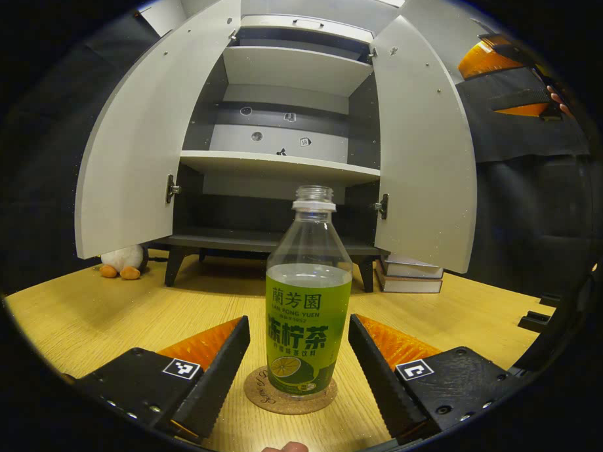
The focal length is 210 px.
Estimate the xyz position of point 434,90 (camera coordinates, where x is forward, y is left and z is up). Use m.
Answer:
(0.234, -0.231, 0.270)

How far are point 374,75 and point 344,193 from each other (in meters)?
0.445

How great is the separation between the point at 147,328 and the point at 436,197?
482mm

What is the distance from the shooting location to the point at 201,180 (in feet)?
1.765

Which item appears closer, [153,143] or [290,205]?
[153,143]

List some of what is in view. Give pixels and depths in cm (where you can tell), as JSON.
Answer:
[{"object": "coaster", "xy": [287, 405]}, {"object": "cabinet", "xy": [282, 161], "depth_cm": 38.9}, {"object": "worktop", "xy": [100, 315]}, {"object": "bottle", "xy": [309, 302], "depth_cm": 10.9}]

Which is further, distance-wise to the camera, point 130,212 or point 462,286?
point 462,286

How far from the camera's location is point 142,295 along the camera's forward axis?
0.960ft

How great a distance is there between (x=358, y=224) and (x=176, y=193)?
434 millimetres

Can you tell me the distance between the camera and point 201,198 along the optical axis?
564mm

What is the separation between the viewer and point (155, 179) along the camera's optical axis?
259 millimetres

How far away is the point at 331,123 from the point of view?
664 mm

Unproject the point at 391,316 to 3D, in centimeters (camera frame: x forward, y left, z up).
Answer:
(33.2, -16.8, -19.2)

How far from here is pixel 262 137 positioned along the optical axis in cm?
64.1

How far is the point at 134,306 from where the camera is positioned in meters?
0.246

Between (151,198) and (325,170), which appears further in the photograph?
(325,170)

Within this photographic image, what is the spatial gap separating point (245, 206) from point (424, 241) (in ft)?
1.594

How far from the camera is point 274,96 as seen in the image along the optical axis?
2.039 feet
